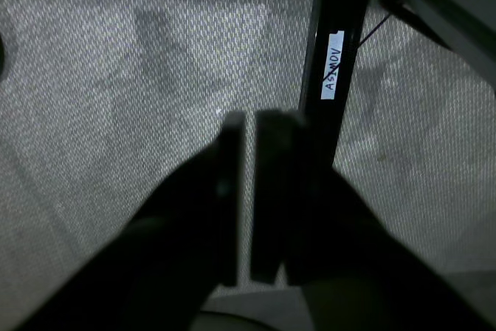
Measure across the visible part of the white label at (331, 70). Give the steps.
Actual size ~ 9.3 cm
Opposite edges: (327, 99), (337, 32)
Apparent size = sqrt((337 - 327)**2 + (99 - 32)**2) = 68 px
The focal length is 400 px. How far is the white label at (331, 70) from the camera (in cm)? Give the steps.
Distance = focal length * actual size / apparent size = 400 * 9.3 / 68 = 54.7 cm
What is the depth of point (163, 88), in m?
0.59
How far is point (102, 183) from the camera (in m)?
0.69
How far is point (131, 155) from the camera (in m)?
0.66
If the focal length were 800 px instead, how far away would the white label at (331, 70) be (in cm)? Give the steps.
Distance = focal length * actual size / apparent size = 800 * 9.3 / 68 = 109.4 cm
